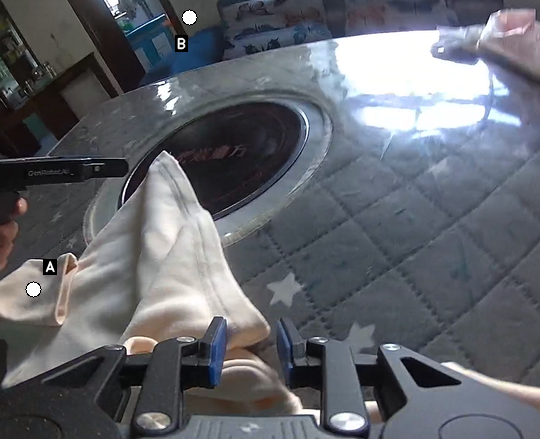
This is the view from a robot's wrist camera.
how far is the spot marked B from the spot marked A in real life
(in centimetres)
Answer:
223.6 cm
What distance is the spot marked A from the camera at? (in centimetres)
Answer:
26.5 cm
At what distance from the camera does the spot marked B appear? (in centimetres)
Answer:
192.0 cm
